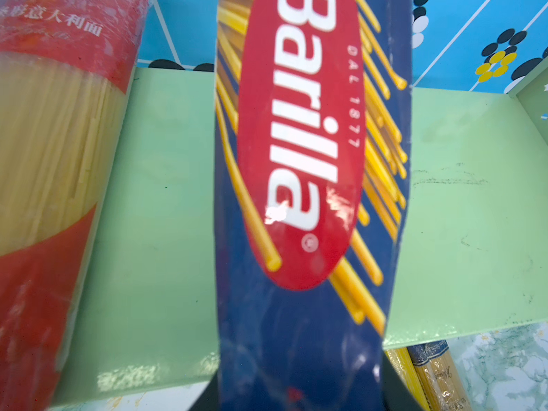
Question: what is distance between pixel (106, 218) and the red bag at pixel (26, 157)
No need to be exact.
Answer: 0.04 m

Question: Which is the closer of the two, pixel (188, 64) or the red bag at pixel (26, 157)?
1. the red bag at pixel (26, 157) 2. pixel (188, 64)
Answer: 1

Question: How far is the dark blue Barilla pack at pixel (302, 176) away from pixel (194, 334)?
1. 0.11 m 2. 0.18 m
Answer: 1

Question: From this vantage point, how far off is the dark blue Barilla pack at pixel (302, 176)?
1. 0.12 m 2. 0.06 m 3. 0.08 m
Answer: 2

